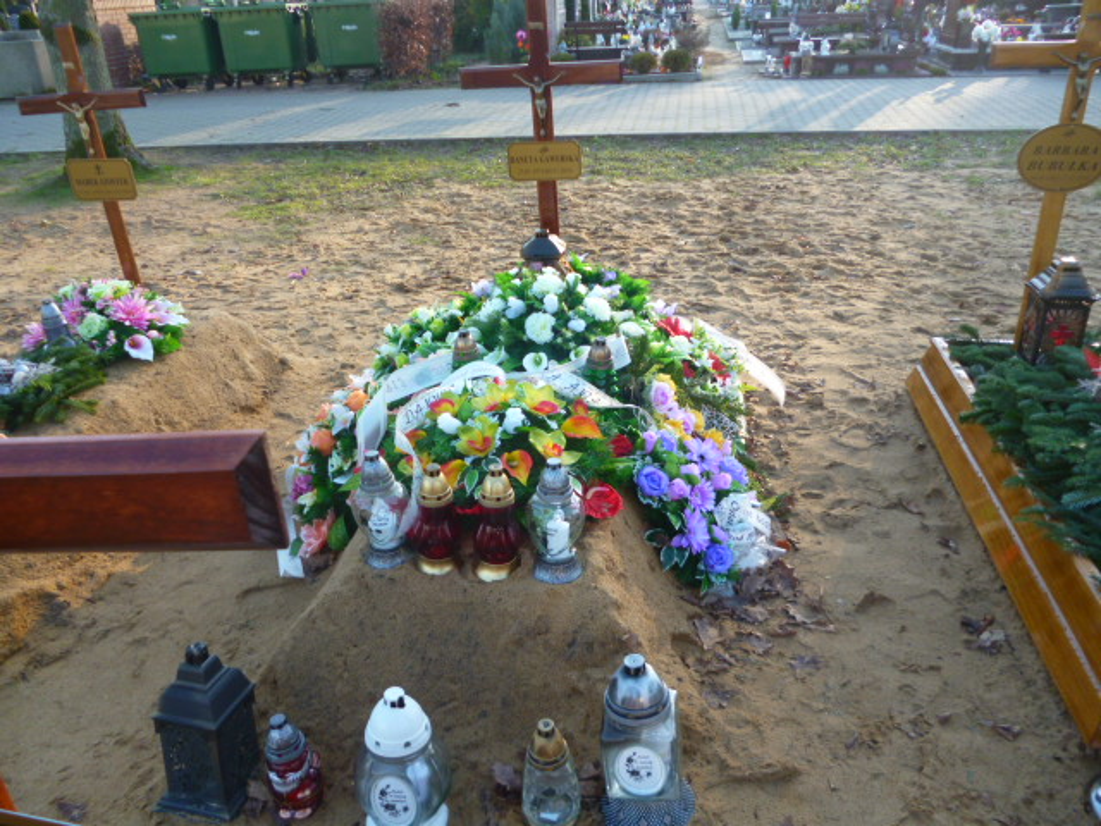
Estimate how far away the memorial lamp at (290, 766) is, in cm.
148.2
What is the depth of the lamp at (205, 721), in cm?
150.8
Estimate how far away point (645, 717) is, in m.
1.411
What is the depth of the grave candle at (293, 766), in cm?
148.2
